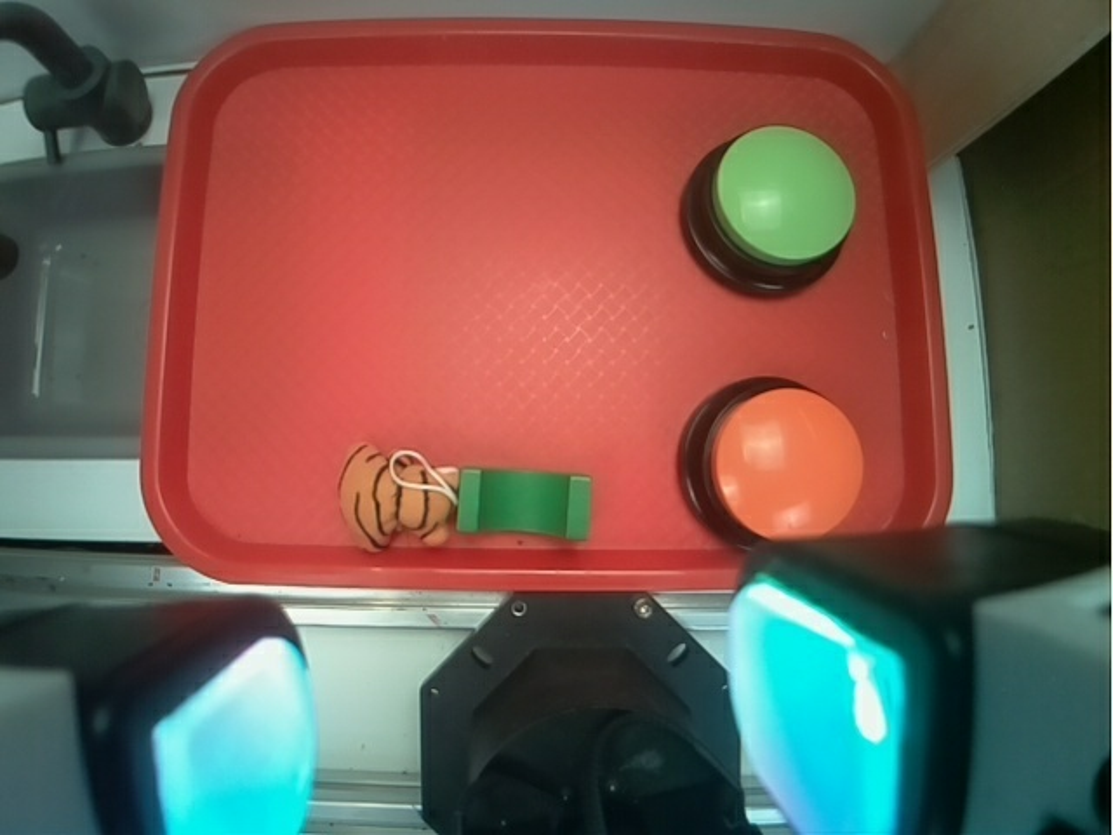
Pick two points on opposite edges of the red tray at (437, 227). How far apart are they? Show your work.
True span: about 40.6 cm
Edges: (152, 306), (938, 306)
Span in the image = 938 - 152 = 786 px
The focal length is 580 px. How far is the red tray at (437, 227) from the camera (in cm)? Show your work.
Depth = focal length * true span / span in the image = 580 * 40.6 / 786 = 30.0 cm
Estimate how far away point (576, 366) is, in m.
0.30
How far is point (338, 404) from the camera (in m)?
0.30
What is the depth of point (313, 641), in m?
0.29
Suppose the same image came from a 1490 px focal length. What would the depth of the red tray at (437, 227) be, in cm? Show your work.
Depth = focal length * true span / span in the image = 1490 * 40.6 / 786 = 77.0 cm
